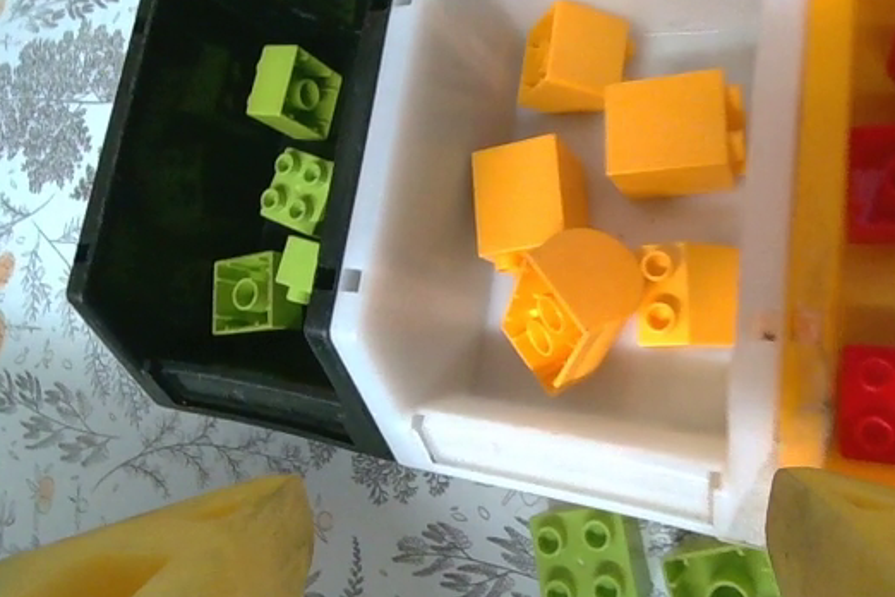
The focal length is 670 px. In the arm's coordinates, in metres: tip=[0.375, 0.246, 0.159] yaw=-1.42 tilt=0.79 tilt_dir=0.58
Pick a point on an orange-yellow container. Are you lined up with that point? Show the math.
Orange-yellow container: pixel (835, 146)
Spot straight below the gripper: (679, 466)
Offset right in the picture ≈ 0.048 m
Offset up in the picture ≈ 0.070 m
Picture right, in the arm's axes = (cos(yaw), sin(yaw)) = (cos(-1.42), sin(-1.42)) = (0.150, -0.989)
Picture up, in the arm's axes = (-sin(yaw), cos(yaw)) = (0.989, 0.150)
Move = offset right * picture right + offset up * picture up = 0.048 * (0.150, -0.989) + 0.070 * (0.989, 0.150) = (0.076, -0.037) m
Goal = tip + move = (0.375, 0.246) + (0.076, -0.037) = (0.451, 0.209) m
Length of the move = sqrt(0.076^2 + (-0.037)^2) = 0.085 m
Lined up (within 0.02 m)? 0.085 >= 0.02, so no
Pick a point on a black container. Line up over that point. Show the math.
Black container: pixel (150, 242)
Spot straight below the gripper: (679, 466)
Offset right in the picture ≈ -0.195 m
Offset up in the picture ≈ 0.083 m
Picture right, in the arm's axes = (cos(yaw), sin(yaw)) = (cos(-1.42), sin(-1.42)) = (0.150, -0.989)
Picture up, in the arm's axes = (-sin(yaw), cos(yaw)) = (0.989, 0.150)
Move = offset right * picture right + offset up * picture up = -0.195 * (0.150, -0.989) + 0.083 * (0.989, 0.150) = (0.053, 0.205) m
Goal = tip + move = (0.375, 0.246) + (0.053, 0.205) = (0.428, 0.451) m
Length of the move = sqrt(0.053^2 + 0.205^2) = 0.212 m
Lined up already (within 0.02 m)? 0.212 >= 0.02, so no
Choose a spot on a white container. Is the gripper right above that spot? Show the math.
White container: pixel (561, 441)
Spot straight below the gripper: (679, 466)
Offset right in the picture ≈ -0.033 m
Offset up in the picture ≈ 0.007 m
Picture right, in the arm's axes = (cos(yaw), sin(yaw)) = (cos(-1.42), sin(-1.42)) = (0.150, -0.989)
Picture up, in the arm's axes = (-sin(yaw), cos(yaw)) = (0.989, 0.150)
Move = offset right * picture right + offset up * picture up = -0.033 * (0.150, -0.989) + 0.007 * (0.989, 0.150) = (0.002, 0.034) m
Goal = tip + move = (0.375, 0.246) + (0.002, 0.034) = (0.377, 0.280) m
Length of the move = sqrt(0.002^2 + 0.034^2) = 0.034 m
Lined up (within 0.02 m)? 0.034 >= 0.02, so no
